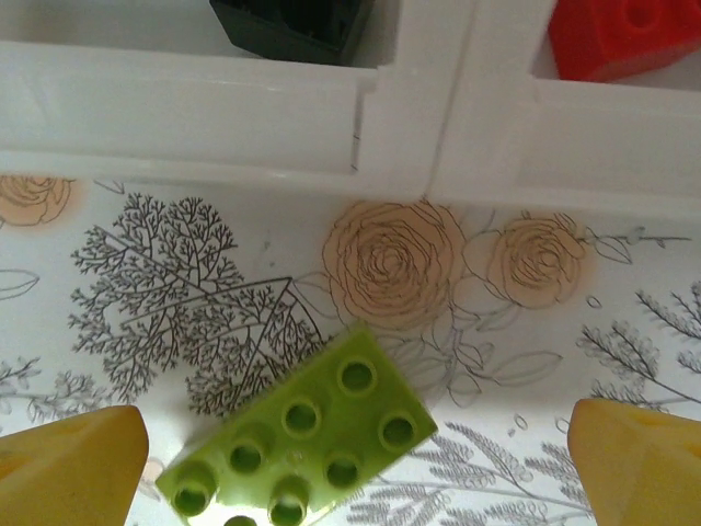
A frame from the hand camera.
A hand reaching in from which edge of the photo is less likely to knock the red lego at (605, 41), right or left?
Left.
From the camera's view, which side of the red lego at (605, 41) should you push, right or left, to slide it toward the lime-green plastic brick at (296, 452)?
Right.
If the photo is trimmed a little at a time from the top, which of the red lego at (605, 41) or the lime-green plastic brick at (296, 452) gets cut off first?
The red lego.
